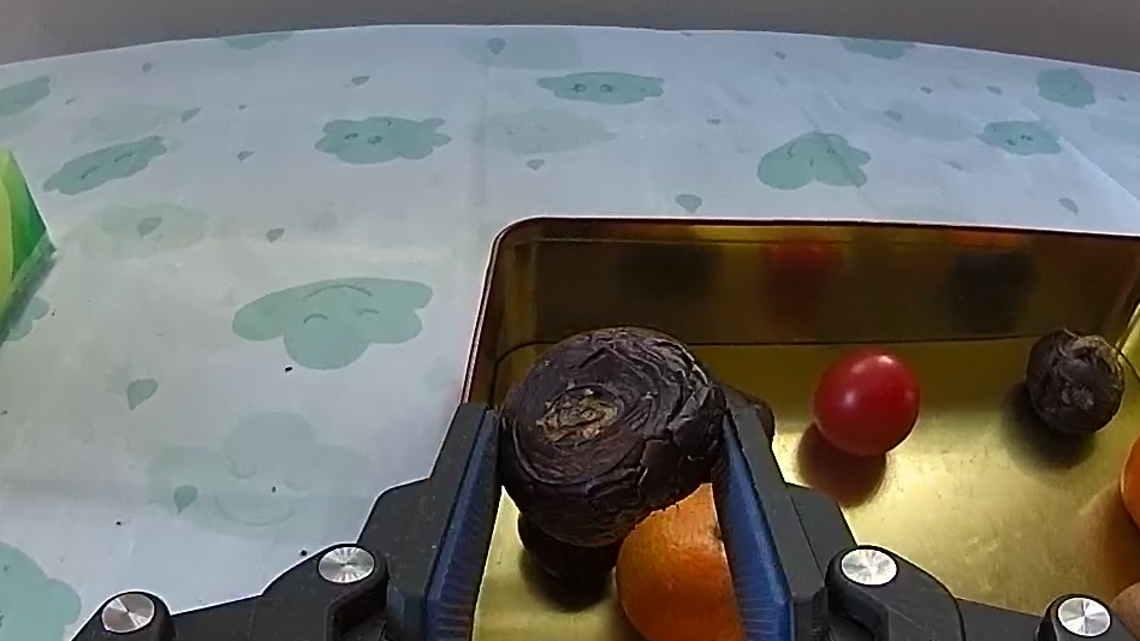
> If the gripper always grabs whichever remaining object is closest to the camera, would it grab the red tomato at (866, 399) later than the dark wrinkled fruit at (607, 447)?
yes
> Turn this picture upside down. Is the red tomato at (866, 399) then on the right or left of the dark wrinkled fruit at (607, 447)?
left
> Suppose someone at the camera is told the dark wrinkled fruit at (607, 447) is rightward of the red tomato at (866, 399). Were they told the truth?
no
